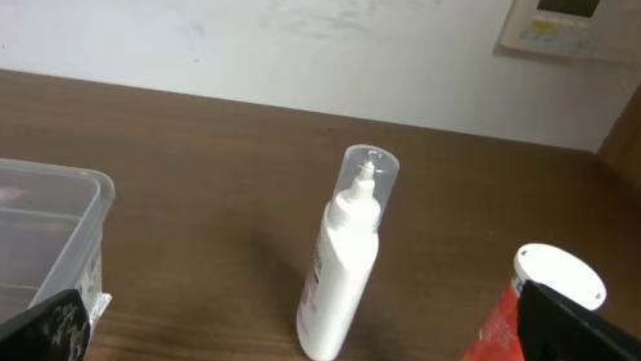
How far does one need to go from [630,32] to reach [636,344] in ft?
2.243

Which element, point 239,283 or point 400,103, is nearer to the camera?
point 239,283

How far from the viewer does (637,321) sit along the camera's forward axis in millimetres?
383

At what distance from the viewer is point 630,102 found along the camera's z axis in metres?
0.655

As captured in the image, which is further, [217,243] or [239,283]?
[217,243]

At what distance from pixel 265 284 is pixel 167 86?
378mm

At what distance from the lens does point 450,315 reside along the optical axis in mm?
341

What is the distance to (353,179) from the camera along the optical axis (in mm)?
230

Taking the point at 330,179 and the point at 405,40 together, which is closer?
the point at 330,179

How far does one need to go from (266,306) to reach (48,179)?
0.171 meters

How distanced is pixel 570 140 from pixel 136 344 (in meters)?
0.689

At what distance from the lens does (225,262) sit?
335 mm

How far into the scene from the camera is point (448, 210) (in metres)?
0.471

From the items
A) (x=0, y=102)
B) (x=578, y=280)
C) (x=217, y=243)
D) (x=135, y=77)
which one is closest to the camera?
(x=578, y=280)

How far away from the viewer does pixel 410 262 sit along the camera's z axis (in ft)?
1.262

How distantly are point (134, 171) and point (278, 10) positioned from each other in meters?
0.285

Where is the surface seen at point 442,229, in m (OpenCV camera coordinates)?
(0.123, 0.049, 0.438)

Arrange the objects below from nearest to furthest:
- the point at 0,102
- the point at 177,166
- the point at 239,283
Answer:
1. the point at 239,283
2. the point at 177,166
3. the point at 0,102

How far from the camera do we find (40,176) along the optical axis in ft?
0.777

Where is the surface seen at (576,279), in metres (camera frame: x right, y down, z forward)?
(0.105, 0.041, 0.183)

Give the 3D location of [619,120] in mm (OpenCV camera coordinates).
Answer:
(457, -93, 670)

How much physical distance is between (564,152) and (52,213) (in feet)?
2.318

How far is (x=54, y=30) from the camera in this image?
518 mm
